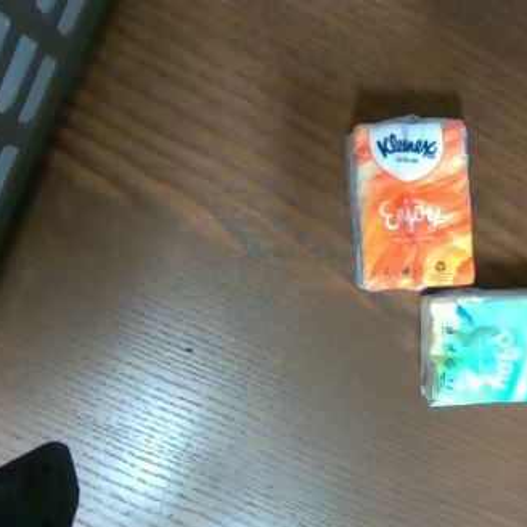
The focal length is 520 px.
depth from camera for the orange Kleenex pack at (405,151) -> 23 centimeters
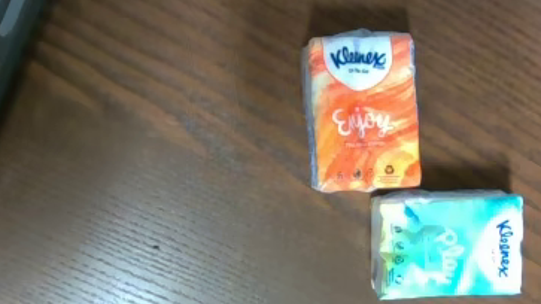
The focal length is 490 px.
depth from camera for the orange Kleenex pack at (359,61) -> 23 centimeters
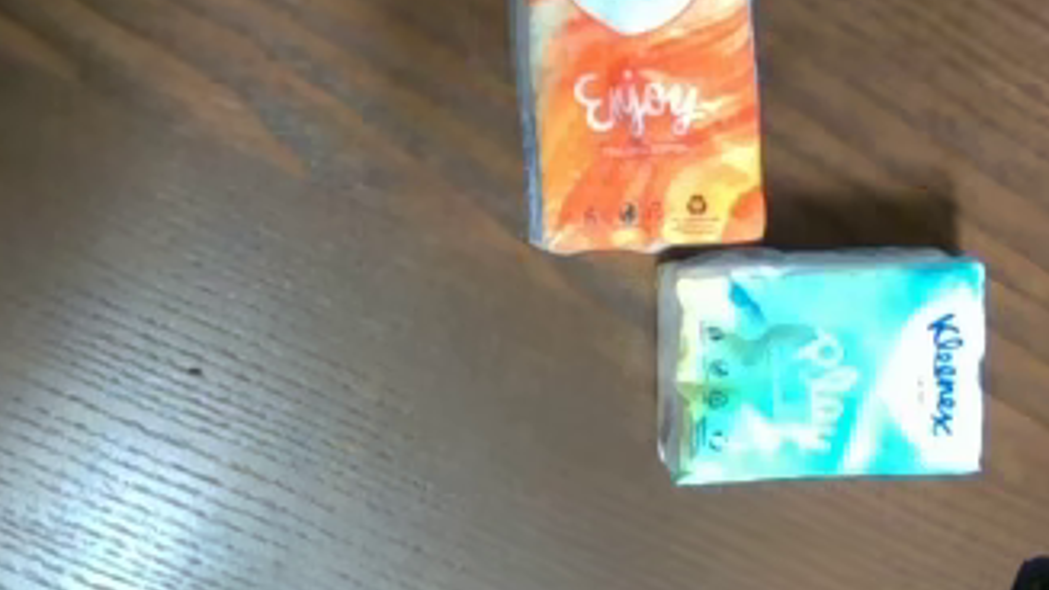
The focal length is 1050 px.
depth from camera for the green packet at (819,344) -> 24 centimeters
